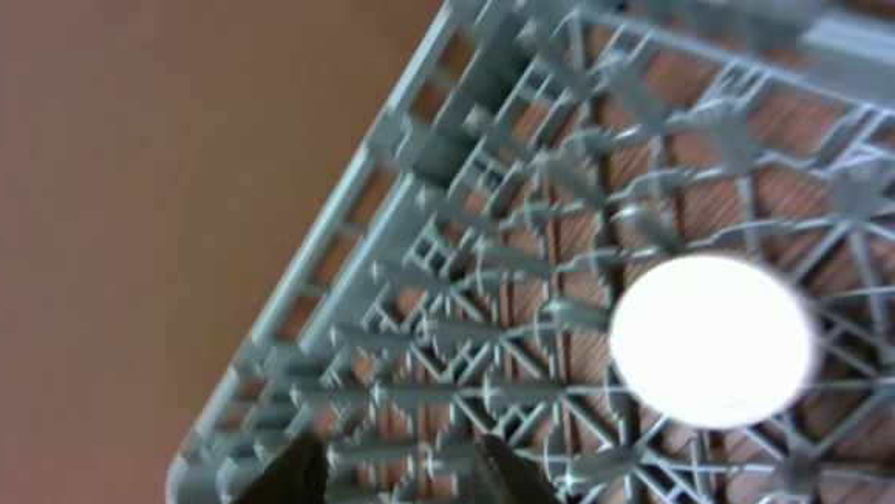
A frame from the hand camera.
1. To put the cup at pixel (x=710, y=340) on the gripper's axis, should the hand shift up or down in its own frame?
down
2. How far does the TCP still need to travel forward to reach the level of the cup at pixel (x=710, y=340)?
77mm
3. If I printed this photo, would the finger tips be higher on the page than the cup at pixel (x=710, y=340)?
no
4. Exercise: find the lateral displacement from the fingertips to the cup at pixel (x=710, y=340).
right: 108mm
